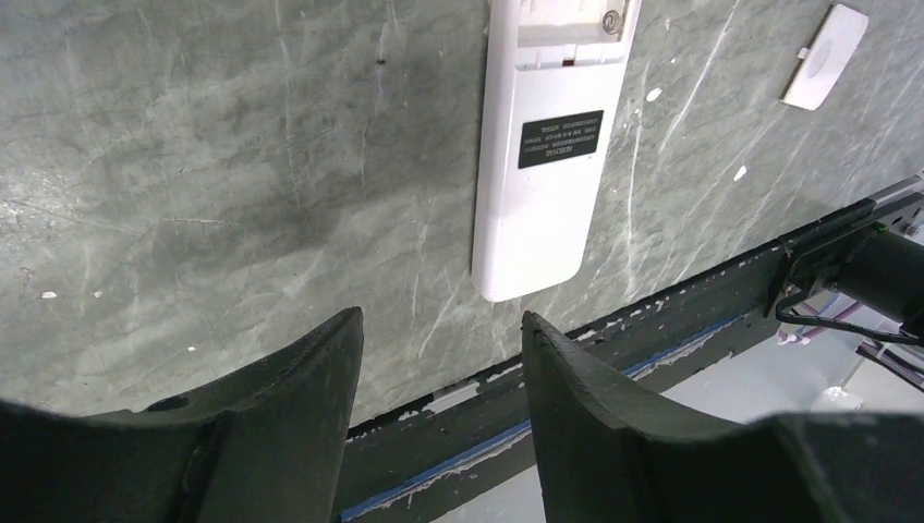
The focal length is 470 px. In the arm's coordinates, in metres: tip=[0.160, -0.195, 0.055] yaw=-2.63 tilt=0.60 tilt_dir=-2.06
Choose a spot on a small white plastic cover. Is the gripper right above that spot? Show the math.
Small white plastic cover: at (841, 32)
Where the gripper would land: (384, 249)
Gap right in the picture ~ 0.252 m
Gap up in the picture ~ 0.067 m
Picture right, in the arm's axes = (cos(yaw), sin(yaw)) = (cos(-2.63), sin(-2.63)) = (-0.872, -0.490)
Picture up, in the arm's axes = (-sin(yaw), cos(yaw)) = (0.490, -0.872)
Move = gap right * picture right + gap up * picture up = 0.252 * (-0.872, -0.490) + 0.067 * (0.490, -0.872) = (-0.187, -0.182) m
Goal = tip + move = (0.160, -0.195) + (-0.187, -0.182) = (-0.027, -0.377) m
Length of the move = sqrt((-0.187)**2 + (-0.182)**2) = 0.261 m
Lined up (within 0.02 m)? 0.261 >= 0.02, so no
